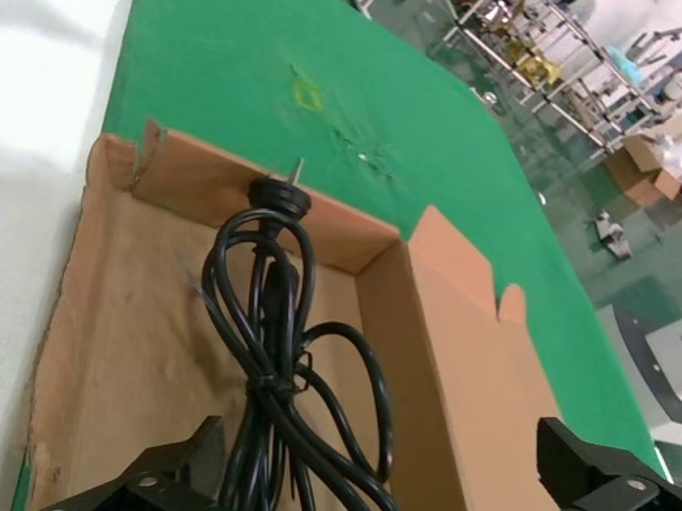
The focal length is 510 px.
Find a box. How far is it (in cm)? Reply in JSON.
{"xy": [635, 168], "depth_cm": 487.2}
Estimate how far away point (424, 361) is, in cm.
31.5
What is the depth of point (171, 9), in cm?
44.6
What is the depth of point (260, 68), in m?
0.482
